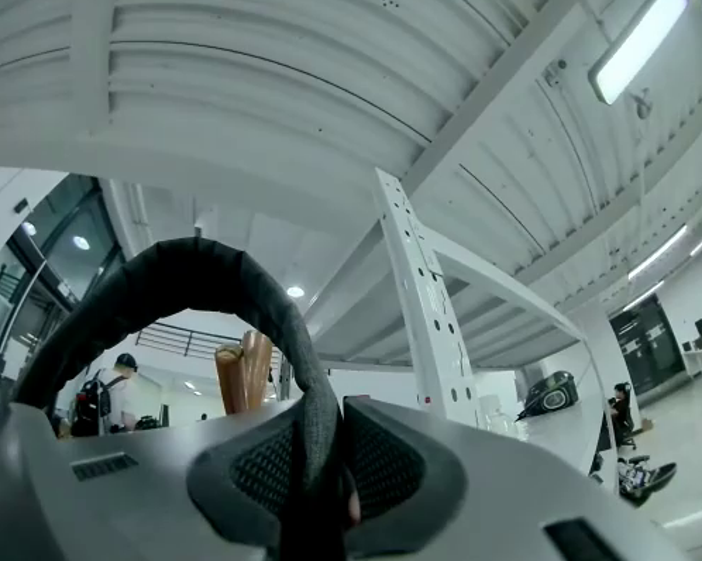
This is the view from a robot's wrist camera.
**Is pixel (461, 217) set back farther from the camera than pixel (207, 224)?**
no

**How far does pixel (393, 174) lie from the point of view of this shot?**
122 centimeters

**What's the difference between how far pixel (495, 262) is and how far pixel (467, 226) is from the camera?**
41 centimeters

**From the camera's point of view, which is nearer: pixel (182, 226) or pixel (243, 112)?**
pixel (243, 112)

